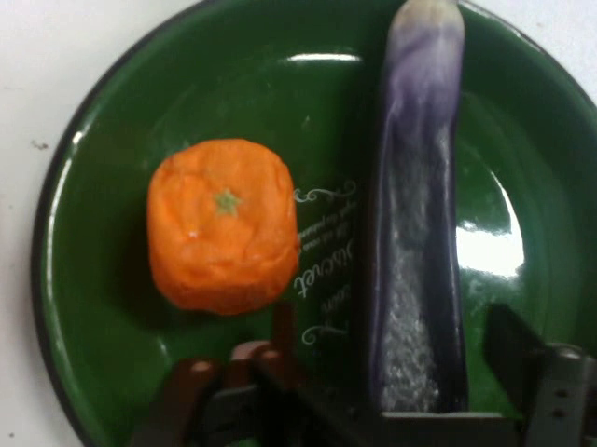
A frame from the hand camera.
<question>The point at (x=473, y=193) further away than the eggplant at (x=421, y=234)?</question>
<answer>Yep.</answer>
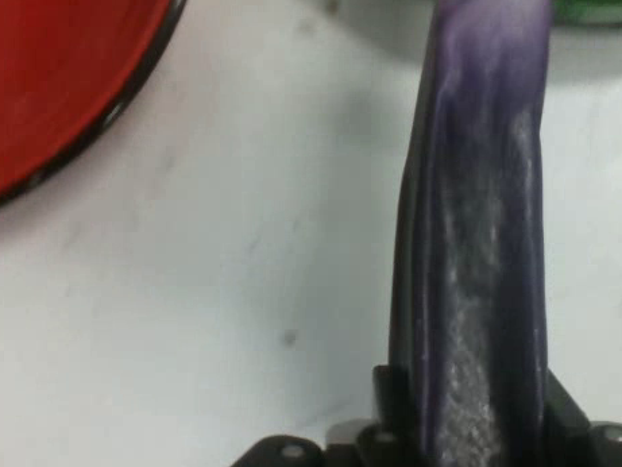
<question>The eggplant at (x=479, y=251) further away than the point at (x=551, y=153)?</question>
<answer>Nope.</answer>
